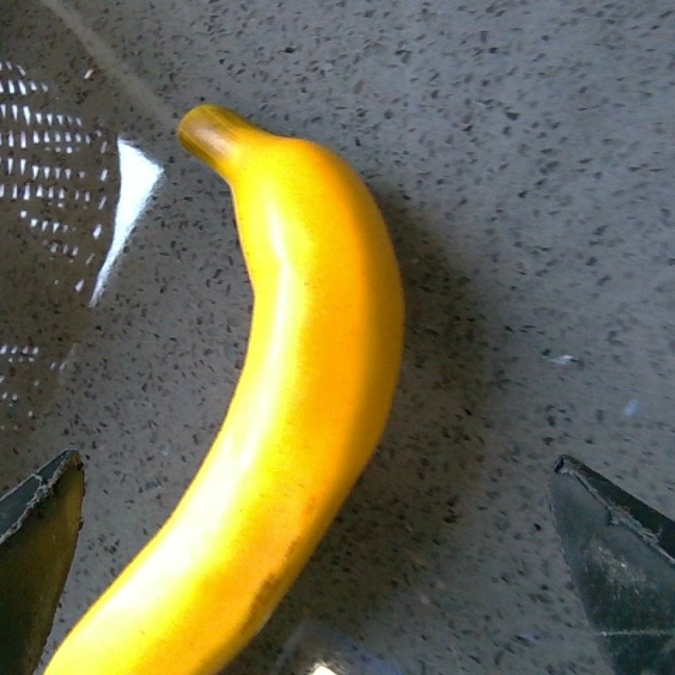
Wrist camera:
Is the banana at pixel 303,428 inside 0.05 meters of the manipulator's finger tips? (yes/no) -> yes
